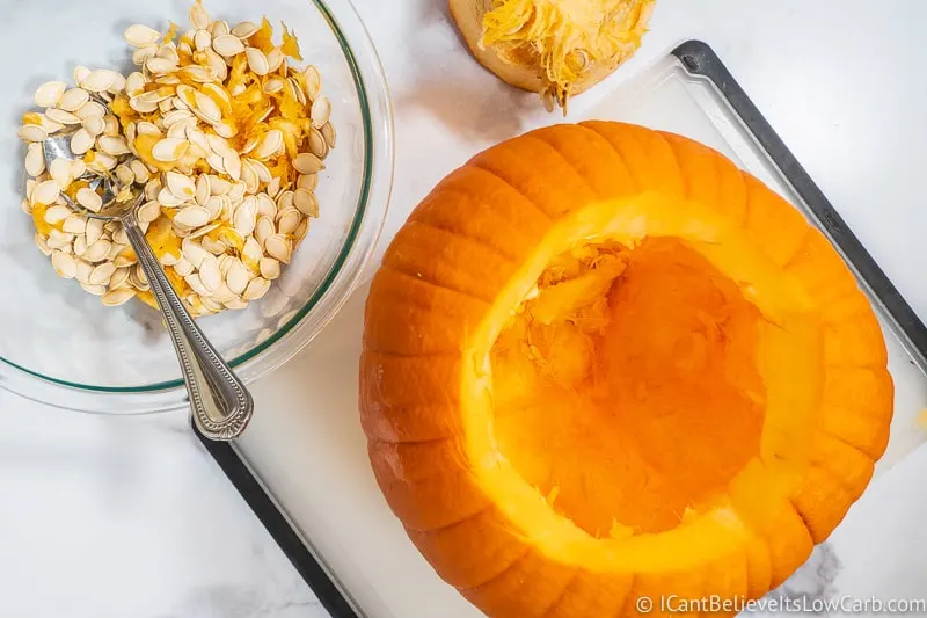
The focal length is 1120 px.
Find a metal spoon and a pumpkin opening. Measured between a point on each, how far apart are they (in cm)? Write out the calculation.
Metal spoon: pixel (187, 336), depth ~ 52.2 cm
Pumpkin opening: pixel (630, 385), depth ~ 56.3 cm
Gap in the image plane ~ 21.4 cm
Depth gap = 56.3 - 52.2 = 4.1 cm
Straight-line distance = sqrt(gap in the image plane**2 + depth gap**2) = sqrt(21.4**2 + 4.1**2) = 21.8 cm
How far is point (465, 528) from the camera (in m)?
0.48
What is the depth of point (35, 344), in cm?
57.5
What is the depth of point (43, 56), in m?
0.58
